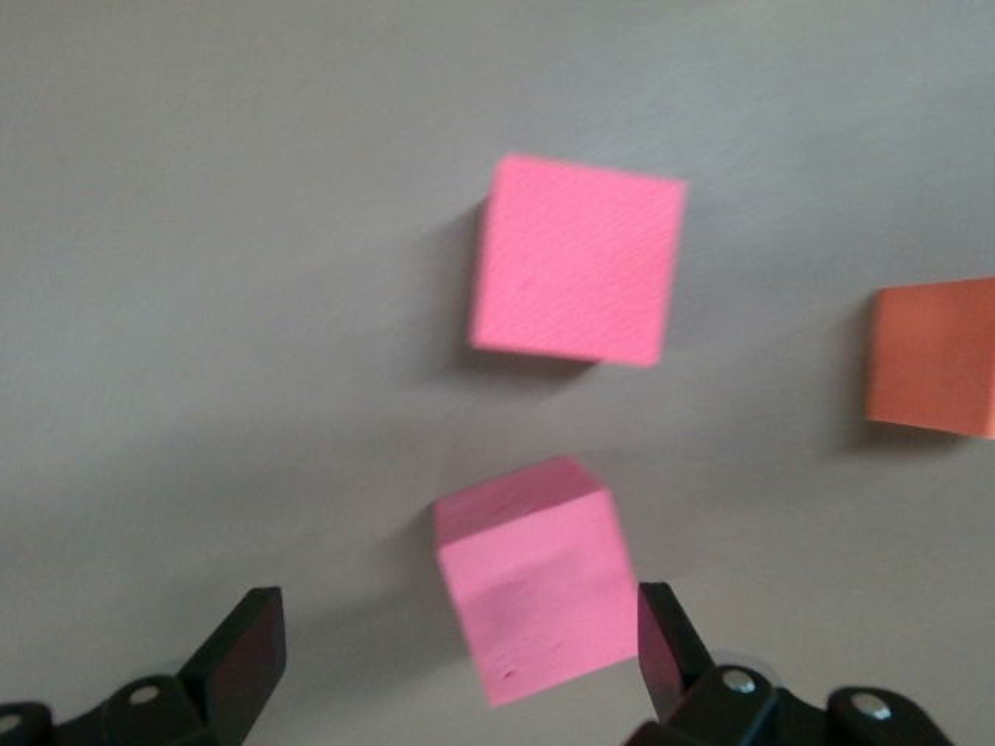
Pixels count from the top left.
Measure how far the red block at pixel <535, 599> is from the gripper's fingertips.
4.1 cm
